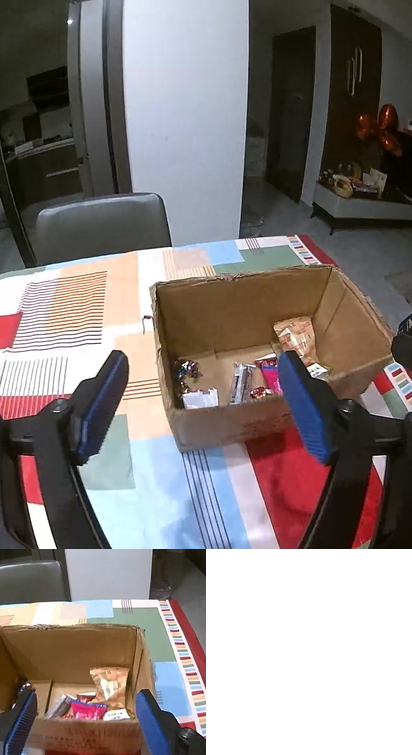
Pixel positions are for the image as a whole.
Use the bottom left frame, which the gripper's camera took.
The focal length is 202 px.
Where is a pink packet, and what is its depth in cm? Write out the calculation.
Location: (85, 711)
Opposite edges: (70, 708), (104, 714)
Span in pixels = sqrt((104 - 70)**2 + (714 - 708)**2) = 35 px
True span ~ 5.7 cm
Distance from the camera = focal length * true span / span in pixels = 202 * 5.7 / 35 = 32.9 cm
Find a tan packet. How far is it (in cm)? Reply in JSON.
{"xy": [111, 683], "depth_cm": 32.5}
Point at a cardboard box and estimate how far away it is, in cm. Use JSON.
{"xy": [70, 662], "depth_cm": 34.2}
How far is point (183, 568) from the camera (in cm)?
250.2
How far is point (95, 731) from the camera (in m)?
0.199
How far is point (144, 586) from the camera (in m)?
1.391
